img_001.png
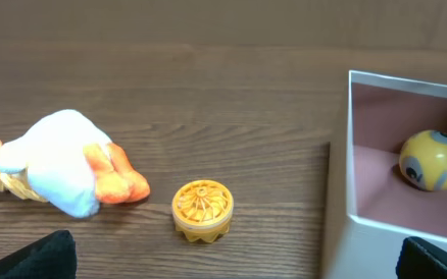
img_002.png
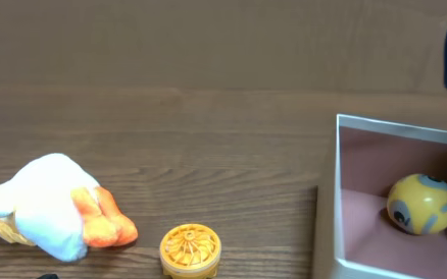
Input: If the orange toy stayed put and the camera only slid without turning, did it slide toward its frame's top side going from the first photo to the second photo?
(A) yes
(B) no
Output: A
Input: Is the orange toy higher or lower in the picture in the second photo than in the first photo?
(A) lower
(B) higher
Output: A
